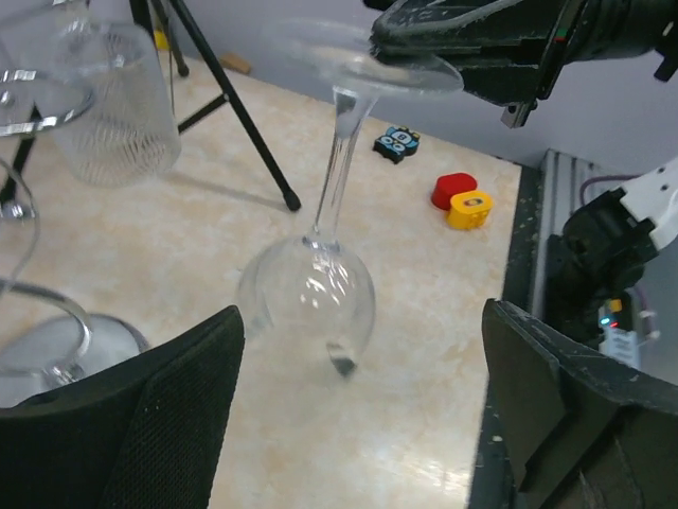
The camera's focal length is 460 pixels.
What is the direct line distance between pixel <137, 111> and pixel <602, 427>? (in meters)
0.274m.
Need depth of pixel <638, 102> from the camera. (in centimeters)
66.3cm.
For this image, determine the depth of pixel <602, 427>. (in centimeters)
7.5cm.
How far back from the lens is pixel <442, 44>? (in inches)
6.9in.
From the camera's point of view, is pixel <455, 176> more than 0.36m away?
Yes.
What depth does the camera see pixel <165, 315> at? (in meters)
0.494m.
